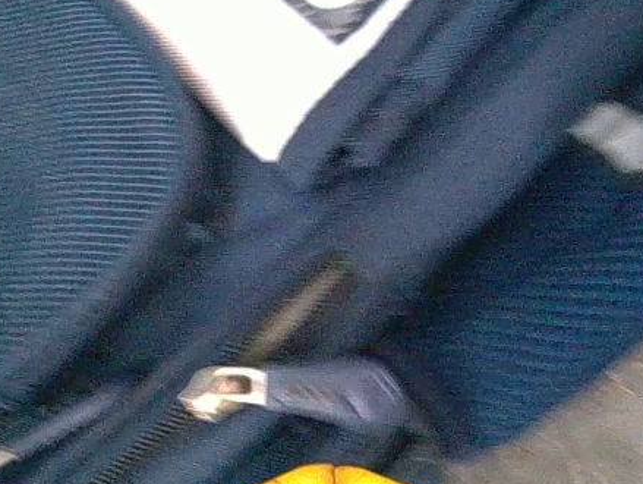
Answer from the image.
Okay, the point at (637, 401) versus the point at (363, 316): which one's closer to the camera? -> The point at (363, 316).
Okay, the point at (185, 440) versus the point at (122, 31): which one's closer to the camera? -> The point at (185, 440).
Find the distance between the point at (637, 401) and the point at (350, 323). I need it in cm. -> 9.1 centimetres.
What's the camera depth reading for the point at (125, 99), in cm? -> 14.9 centimetres.
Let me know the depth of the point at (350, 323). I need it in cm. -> 13.1 centimetres.
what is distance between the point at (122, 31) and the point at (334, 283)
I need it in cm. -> 9.0 centimetres.
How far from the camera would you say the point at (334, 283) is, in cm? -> 13.0 centimetres.
